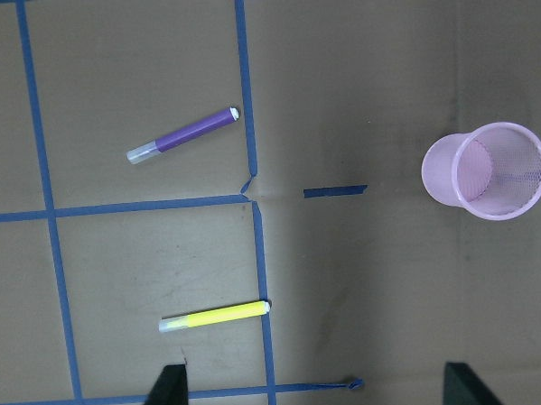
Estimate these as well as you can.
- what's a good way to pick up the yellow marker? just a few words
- grip across the middle of its barrel
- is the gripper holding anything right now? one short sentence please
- no, the gripper isn't holding anything.
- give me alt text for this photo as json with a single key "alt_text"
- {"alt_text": "a purple marker, a yellow marker and a pale pink cup on a grey surface marked with blue tape"}
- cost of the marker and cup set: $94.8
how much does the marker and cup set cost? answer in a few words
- $94.8
- Q: fingertip offset to the purple pen seen at <181, 135> in gripper frame (millimeters)? Reply in plain English.
- The fingertips need to go 128 millimetres left, 117 millimetres up and 322 millimetres forward.
